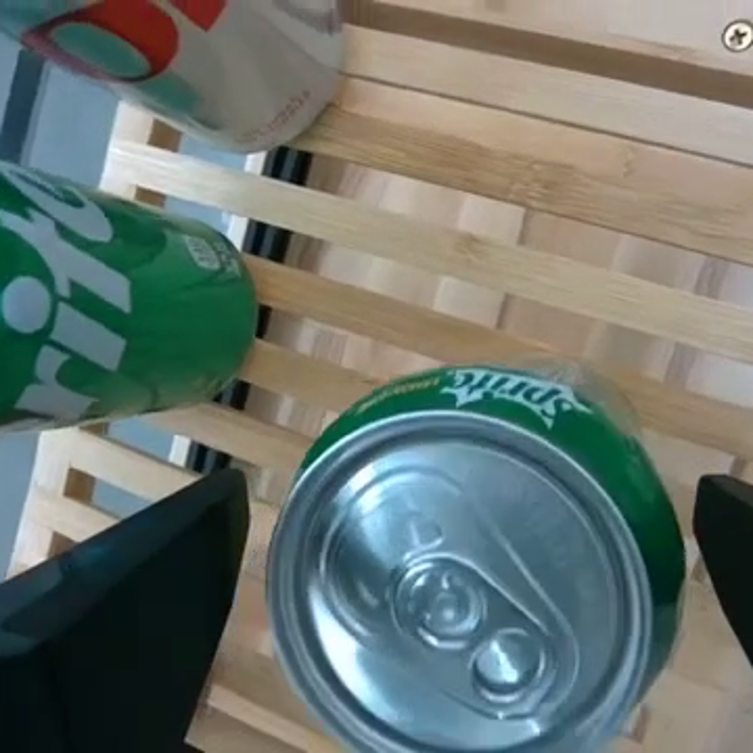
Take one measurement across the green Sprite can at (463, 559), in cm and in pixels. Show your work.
Real span ≈ 5.9 cm
Endpoints: (268, 559), (685, 559)
Span in the image = 685 - 268 = 417 px
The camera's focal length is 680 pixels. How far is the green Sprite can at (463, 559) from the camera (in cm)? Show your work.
Distance from the camera = focal length * real span / span in the image = 680 * 5.9 / 417 = 9.6 cm
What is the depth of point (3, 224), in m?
0.13
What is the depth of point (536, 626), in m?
0.09
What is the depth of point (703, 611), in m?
0.20
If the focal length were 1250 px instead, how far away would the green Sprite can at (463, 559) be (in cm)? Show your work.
Distance from the camera = focal length * real span / span in the image = 1250 * 5.9 / 417 = 17.7 cm
